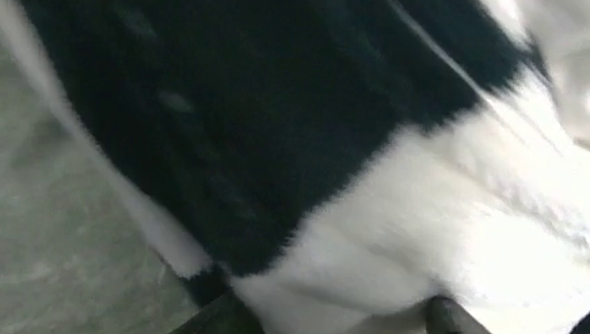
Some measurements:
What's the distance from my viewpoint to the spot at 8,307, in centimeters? 20.3
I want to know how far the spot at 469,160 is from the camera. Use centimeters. 12.0
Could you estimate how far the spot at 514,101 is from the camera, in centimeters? 11.6
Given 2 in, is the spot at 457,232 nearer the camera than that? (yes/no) no
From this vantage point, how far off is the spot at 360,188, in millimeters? 122
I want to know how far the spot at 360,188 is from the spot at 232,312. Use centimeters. 3.9
